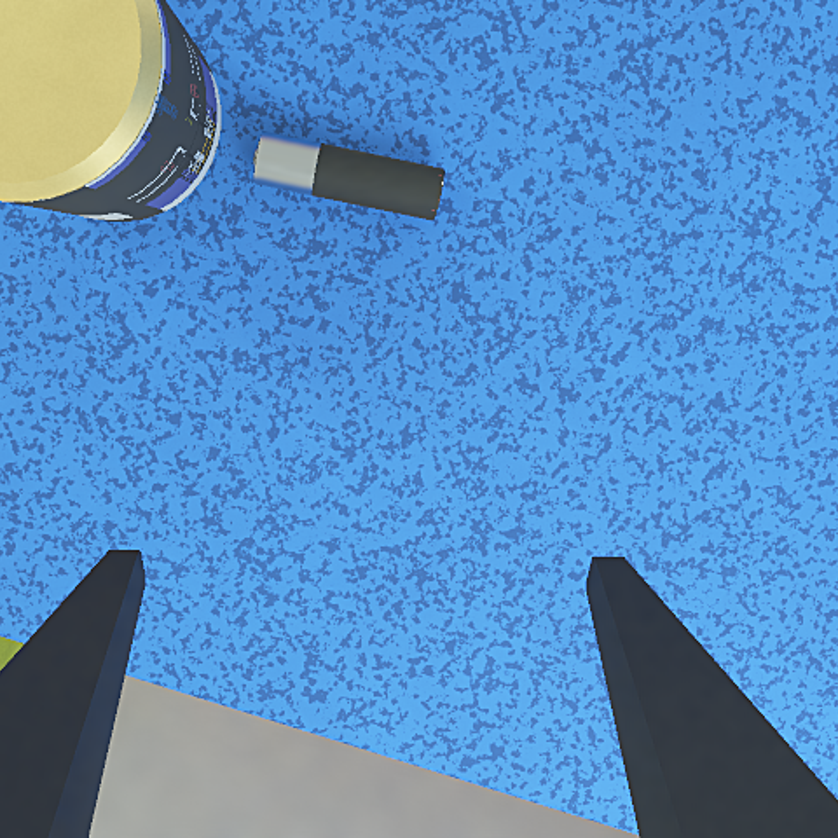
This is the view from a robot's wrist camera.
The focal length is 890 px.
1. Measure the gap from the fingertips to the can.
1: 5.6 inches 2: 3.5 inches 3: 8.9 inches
1
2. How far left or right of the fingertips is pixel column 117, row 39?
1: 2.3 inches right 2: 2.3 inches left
2
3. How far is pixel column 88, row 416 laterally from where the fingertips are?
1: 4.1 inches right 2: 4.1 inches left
2
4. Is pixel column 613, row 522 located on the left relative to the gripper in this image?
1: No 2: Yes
1
